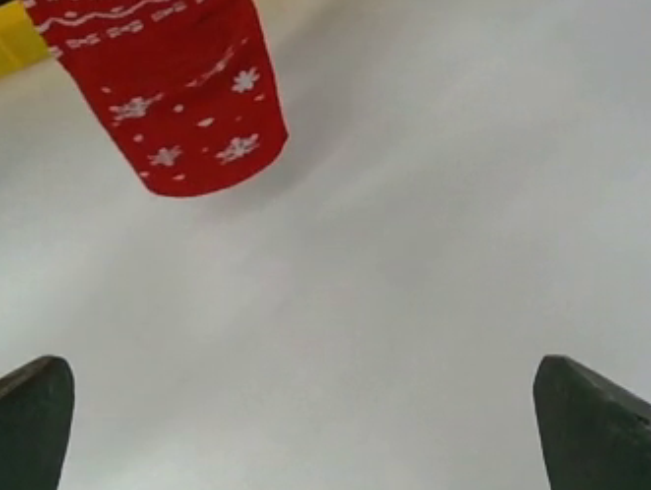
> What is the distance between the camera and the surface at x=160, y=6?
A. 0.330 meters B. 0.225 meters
A
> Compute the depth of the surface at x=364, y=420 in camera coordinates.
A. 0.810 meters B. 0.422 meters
B
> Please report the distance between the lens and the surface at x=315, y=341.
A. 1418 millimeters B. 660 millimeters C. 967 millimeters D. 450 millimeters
D
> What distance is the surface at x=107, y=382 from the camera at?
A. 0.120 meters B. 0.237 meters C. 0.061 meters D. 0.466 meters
D
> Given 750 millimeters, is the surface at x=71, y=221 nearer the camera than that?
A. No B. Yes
B
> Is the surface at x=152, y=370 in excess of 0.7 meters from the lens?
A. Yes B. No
B
